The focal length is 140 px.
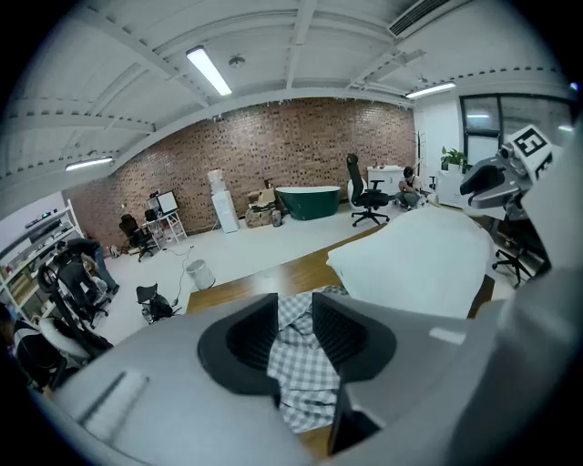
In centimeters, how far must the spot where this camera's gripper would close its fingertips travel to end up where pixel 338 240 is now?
196.6

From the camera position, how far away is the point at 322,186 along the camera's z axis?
3.138m

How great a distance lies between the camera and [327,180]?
10.197ft

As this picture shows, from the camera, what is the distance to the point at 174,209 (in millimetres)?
2516

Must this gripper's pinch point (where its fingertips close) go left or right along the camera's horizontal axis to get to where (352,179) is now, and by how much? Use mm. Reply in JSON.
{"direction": "right", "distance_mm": 967}

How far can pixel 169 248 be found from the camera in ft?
8.375

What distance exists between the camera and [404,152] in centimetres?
313.8

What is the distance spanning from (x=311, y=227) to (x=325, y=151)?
181.2cm

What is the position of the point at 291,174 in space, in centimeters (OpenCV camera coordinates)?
(-2.0, -118.3, 292.3)

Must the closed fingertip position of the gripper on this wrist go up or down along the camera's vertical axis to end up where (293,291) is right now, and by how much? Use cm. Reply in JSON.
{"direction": "down", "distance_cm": 15.7}

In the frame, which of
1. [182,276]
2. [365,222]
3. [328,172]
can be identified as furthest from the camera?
[328,172]

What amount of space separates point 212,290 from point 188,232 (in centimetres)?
338.0

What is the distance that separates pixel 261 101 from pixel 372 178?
3.077 metres

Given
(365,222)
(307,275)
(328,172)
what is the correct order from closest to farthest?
(307,275) → (365,222) → (328,172)

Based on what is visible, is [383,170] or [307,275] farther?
[383,170]

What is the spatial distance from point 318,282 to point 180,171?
3550 millimetres

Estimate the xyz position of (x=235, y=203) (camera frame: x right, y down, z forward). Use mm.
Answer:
(-1290, -556, 2960)

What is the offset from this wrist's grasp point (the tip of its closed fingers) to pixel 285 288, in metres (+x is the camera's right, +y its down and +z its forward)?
(-0.033, 0.154, 0.344)

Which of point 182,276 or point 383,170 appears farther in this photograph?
point 383,170

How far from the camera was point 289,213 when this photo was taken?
10.465 feet

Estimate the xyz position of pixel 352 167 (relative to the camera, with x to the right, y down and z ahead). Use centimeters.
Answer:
(97.1, -97.5, 203.7)

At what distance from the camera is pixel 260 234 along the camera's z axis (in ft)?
8.291

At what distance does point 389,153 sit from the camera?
3.084 metres

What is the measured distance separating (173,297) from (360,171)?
14.283 feet

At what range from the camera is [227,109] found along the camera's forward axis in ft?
7.007

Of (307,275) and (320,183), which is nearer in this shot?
(307,275)

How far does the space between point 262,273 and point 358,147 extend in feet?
11.921
